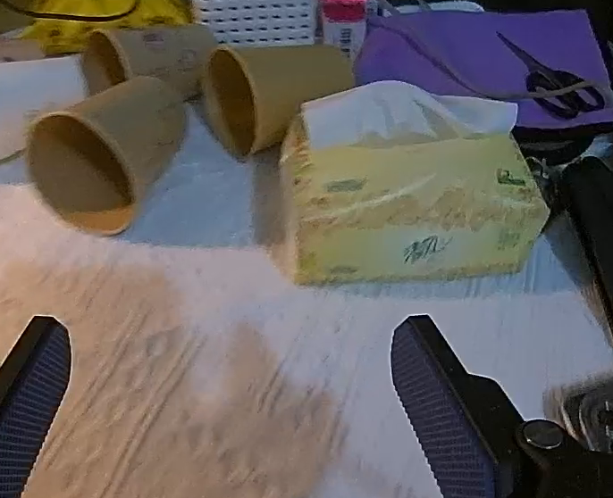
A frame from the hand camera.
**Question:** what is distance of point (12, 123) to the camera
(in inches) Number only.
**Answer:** 11.8

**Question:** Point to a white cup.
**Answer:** Not in frame.

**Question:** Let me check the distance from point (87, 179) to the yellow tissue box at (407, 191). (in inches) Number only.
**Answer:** 7.1

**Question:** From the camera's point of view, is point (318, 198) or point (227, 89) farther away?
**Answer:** point (227, 89)

